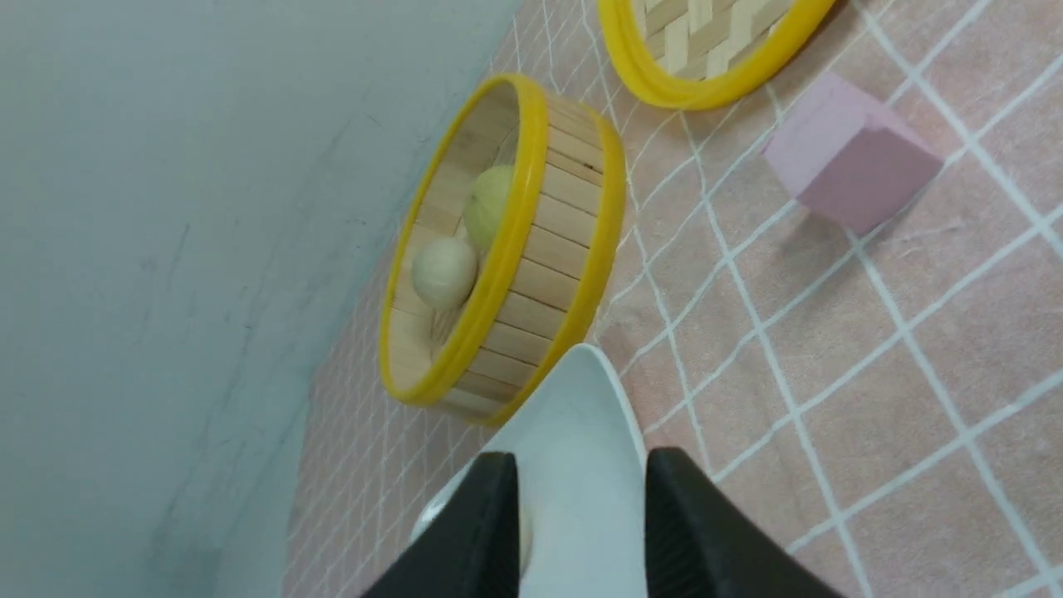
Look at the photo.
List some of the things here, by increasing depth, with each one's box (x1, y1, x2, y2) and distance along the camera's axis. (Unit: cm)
- pink cube: [762, 72, 943, 234], 23.4 cm
- white tray: [411, 344, 646, 598], 37.8 cm
- bamboo steamer basket: [380, 73, 625, 426], 40.2 cm
- bamboo steamer basket: [599, 0, 835, 110], 40.8 cm

